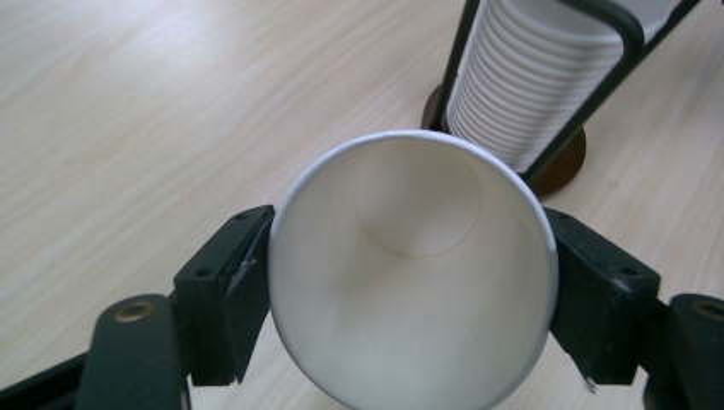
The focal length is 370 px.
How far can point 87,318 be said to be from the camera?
0.195 metres

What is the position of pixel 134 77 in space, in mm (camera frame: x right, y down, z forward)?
(-163, -91, 263)

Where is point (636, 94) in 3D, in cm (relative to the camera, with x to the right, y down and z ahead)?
(20.5, -8.3, 27.5)

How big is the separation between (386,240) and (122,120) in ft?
0.701

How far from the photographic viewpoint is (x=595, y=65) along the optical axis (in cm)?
15.0

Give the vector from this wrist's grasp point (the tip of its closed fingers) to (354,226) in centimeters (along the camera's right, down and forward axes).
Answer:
(-1.2, 0.0, 1.7)

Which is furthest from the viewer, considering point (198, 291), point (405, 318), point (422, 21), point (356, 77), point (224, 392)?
point (422, 21)

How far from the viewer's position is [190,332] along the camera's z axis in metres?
0.068

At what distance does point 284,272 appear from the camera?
8.9cm

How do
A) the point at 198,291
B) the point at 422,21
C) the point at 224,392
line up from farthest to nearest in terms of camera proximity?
the point at 422,21, the point at 224,392, the point at 198,291

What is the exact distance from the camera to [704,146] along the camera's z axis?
0.258 m

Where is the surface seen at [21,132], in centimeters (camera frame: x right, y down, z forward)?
(-22.3, -4.8, 24.0)

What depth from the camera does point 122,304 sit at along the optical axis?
0.066m

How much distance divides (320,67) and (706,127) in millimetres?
283

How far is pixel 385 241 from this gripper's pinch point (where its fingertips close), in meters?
0.027

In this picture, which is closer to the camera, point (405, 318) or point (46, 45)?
point (405, 318)

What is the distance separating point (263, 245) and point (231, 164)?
168 mm

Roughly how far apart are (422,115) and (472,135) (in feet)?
0.154

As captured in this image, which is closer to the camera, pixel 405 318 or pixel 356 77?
pixel 405 318

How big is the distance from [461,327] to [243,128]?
20.2 centimetres

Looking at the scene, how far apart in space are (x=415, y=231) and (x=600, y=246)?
0.066 metres

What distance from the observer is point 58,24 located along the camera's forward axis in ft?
0.921

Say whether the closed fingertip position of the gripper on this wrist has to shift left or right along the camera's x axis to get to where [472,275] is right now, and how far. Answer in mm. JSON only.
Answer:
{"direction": "right", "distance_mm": 23}

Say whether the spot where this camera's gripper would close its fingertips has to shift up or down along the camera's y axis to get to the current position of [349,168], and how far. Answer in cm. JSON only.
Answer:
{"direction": "up", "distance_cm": 1.8}

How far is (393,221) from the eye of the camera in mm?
134

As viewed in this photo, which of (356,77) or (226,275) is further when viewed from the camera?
(356,77)

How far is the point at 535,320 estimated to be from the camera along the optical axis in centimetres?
8.2
